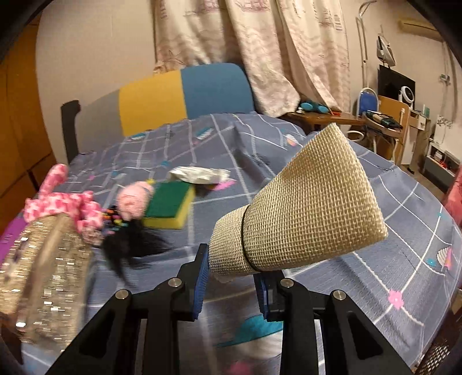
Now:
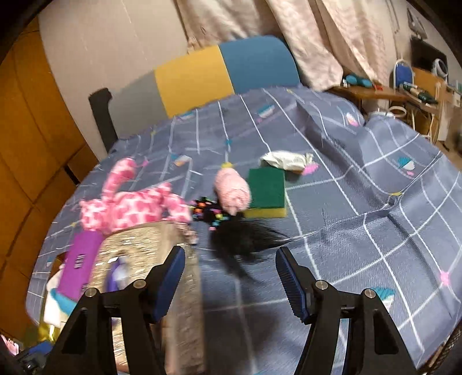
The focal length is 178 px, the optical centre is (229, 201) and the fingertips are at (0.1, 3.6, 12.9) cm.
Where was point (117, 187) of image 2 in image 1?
[51, 189]
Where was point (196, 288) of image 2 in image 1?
[80, 280]
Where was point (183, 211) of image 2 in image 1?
[95, 216]
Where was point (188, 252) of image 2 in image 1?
[79, 245]
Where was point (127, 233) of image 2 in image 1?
[38, 220]
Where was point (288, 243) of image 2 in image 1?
[169, 251]
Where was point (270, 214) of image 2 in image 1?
[165, 224]
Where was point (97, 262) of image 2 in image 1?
[15, 240]
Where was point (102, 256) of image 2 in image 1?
[20, 236]
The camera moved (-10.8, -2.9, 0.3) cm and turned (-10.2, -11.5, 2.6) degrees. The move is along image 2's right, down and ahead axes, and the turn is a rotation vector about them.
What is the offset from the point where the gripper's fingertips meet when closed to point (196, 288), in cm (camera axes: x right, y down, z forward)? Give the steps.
Match in image 1: (80, 280)
Lens distortion: too large to triangulate
Depth: about 18.5 cm
Right of the camera: about -3.8 cm
Down from the camera: about 10.0 cm
Offset = (right, down, depth) - fingertips = (-3.8, 10.0, 18.5) - (0.1, 3.6, 12.9) = (-3.9, 6.4, 5.6) cm
If I closed now, would that point be between the fingertips? no
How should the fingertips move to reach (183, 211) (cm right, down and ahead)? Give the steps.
Match in image 1: (95, 216)
Lens distortion: too large to triangulate
Depth: about 29.4 cm
Right of the camera = (x - centre x) * depth / focal length = (183 - 229) * 29.4 / 178 = -7.6 cm
Down from the camera = (y - centre y) * depth / focal length = (211 - 201) * 29.4 / 178 = 1.7 cm
Offset = (right, down, depth) - fingertips = (-7.6, 1.7, 29.4) - (0.1, 3.6, 12.9) = (-7.7, -1.9, 16.5) cm
If I closed now, would that point be between the fingertips? no
